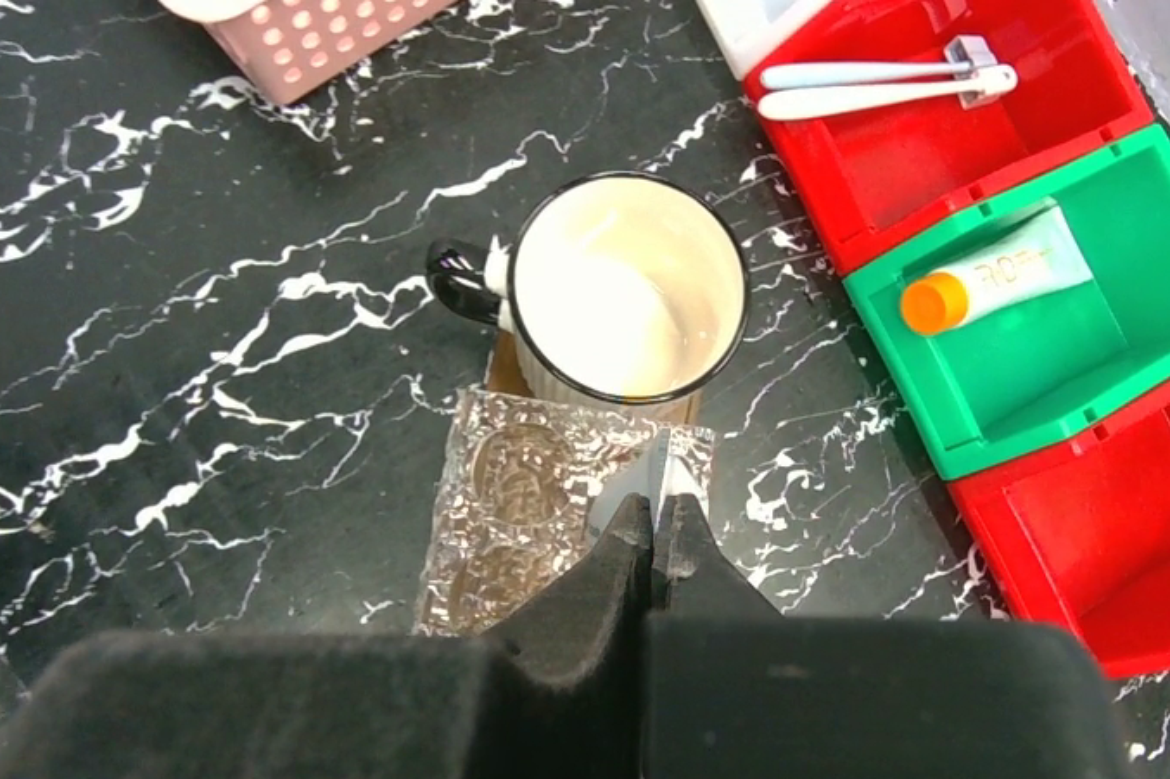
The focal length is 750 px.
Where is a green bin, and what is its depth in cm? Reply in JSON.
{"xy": [1010, 380], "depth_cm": 43.7}
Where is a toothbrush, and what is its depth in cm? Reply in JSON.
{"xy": [816, 102], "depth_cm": 37.5}
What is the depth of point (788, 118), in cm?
37.2
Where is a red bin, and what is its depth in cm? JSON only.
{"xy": [1162, 522], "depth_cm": 44.4}
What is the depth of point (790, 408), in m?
0.407
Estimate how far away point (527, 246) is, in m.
0.265
